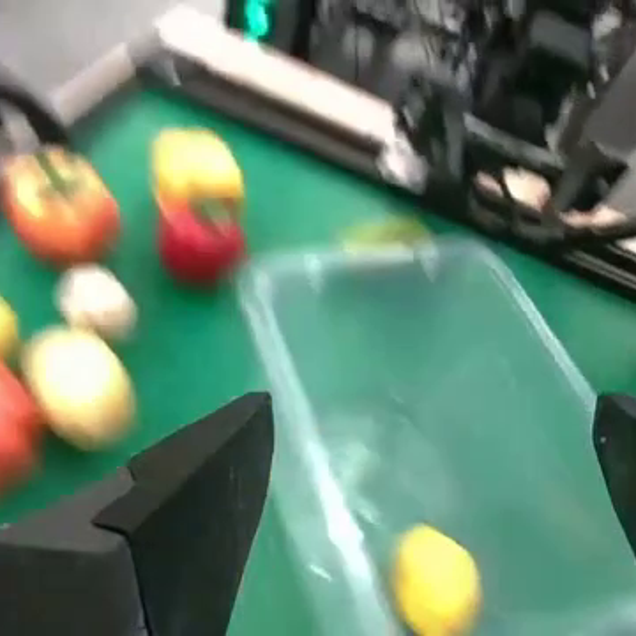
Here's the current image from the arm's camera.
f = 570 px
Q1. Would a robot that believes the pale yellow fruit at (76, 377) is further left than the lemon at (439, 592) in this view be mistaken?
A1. no

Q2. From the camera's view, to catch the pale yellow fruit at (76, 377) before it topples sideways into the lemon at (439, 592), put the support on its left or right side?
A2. right

